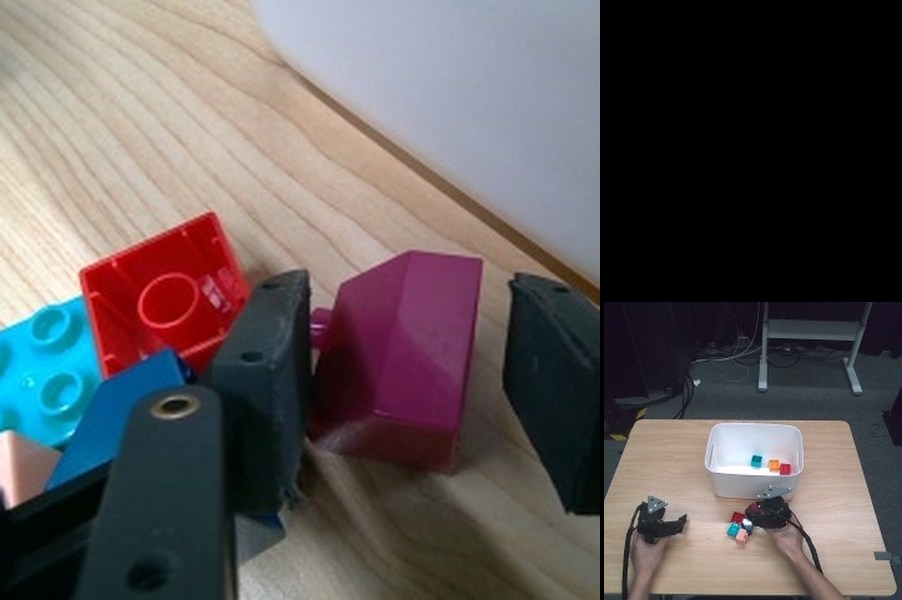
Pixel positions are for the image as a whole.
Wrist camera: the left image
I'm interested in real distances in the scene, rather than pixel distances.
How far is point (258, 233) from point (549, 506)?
94 millimetres

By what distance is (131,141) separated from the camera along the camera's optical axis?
0.578 feet

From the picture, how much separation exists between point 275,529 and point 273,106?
123mm

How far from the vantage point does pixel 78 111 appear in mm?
189

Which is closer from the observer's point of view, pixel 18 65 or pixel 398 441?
pixel 398 441

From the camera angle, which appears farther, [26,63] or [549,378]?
[26,63]

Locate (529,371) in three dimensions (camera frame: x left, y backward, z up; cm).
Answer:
(-3.8, -8.6, -1.2)

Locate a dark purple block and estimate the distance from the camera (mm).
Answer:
(401,356), 81 mm

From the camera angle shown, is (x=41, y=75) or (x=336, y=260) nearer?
(x=336, y=260)

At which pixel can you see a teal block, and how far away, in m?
[26, 368], 0.117 m

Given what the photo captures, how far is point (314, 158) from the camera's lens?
156 millimetres

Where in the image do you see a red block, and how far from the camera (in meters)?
[166,301], 0.118 meters

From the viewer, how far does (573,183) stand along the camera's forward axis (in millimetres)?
91

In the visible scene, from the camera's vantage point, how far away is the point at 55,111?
19.2 cm

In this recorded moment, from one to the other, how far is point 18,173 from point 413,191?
0.123 metres

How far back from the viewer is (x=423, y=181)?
14.3cm

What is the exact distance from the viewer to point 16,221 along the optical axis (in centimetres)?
16.9

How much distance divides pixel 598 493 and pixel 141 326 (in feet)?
0.309

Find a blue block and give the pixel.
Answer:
[119, 406]

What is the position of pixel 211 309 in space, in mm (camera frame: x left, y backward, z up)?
(18, -116, -2)

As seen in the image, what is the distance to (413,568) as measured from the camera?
9.9 cm
